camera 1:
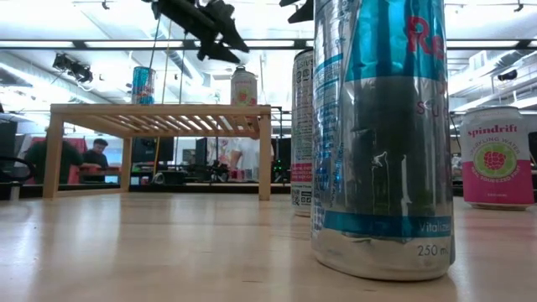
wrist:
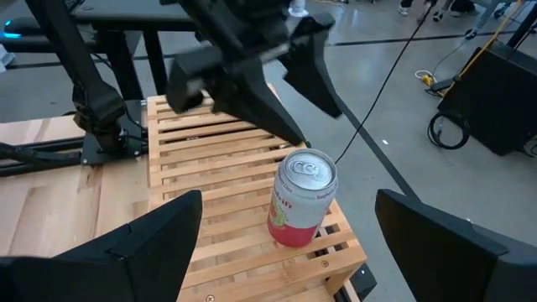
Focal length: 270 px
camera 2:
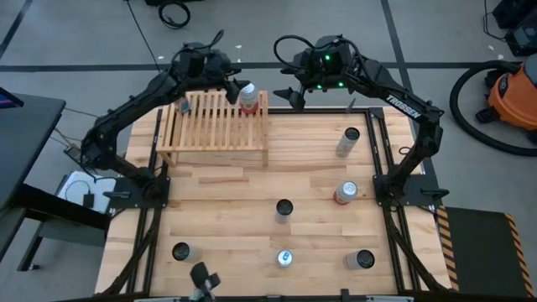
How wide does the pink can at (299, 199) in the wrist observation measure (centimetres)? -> roughly 6.3 cm
